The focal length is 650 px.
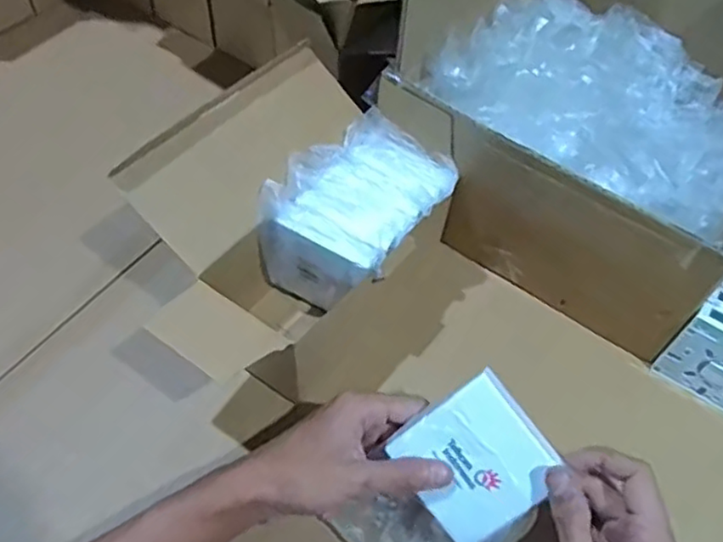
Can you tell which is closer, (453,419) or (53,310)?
(453,419)

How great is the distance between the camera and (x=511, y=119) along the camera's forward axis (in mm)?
583

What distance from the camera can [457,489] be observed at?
0.42 m

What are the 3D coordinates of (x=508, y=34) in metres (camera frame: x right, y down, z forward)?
(0.129, -0.208, 0.571)

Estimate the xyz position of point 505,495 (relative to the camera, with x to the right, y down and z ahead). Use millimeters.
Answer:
(91, 141, 407)

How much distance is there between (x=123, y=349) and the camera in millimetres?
540

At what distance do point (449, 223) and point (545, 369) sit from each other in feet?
0.88

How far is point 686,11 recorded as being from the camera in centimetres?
64.8

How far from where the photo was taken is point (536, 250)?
566mm

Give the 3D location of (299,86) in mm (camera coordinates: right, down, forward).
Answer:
(-52, -156, 556)

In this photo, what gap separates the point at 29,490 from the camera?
477 millimetres

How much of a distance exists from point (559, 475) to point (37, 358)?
1.328ft

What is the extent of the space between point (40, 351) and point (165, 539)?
0.728 ft

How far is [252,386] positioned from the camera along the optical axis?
0.53m

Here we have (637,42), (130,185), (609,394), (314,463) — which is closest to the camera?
(314,463)

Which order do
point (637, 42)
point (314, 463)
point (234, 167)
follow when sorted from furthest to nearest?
point (637, 42) → point (234, 167) → point (314, 463)

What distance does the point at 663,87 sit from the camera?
644mm

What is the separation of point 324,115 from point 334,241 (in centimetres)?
13.9

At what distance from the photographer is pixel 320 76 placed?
566mm

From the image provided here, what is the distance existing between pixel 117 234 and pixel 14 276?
0.295 ft

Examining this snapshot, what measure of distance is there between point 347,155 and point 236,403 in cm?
22.0

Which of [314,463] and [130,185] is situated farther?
[130,185]
